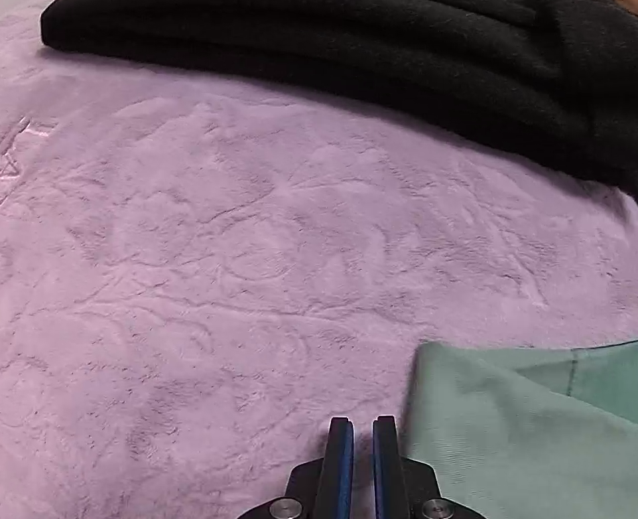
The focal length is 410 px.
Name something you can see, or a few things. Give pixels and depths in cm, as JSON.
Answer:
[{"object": "purple blanket", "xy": [158, 280], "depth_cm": 14.4}, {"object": "black folded garment", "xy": [361, 28], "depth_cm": 16.9}]

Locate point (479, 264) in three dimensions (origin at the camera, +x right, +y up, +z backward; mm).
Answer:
(64, -1, -155)

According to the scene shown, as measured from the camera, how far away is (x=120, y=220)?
153mm

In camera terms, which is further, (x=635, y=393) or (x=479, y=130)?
(x=479, y=130)

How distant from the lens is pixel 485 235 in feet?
0.53

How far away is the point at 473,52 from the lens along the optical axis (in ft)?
0.54

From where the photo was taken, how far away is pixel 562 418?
12.3 cm

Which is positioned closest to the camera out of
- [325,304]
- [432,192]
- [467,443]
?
[467,443]

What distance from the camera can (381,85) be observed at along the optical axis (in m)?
0.18

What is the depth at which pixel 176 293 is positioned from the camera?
14.3cm

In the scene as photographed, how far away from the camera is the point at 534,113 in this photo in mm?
170

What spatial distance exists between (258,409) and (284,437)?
0.01 meters

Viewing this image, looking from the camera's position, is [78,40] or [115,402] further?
[78,40]

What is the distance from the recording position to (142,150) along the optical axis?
0.17 metres

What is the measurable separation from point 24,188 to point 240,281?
12.4cm

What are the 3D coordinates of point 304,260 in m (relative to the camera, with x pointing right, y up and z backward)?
(-0.005, 0.000, -0.152)

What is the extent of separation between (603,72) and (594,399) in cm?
16.0

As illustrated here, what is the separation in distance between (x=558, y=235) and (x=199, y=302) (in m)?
0.16
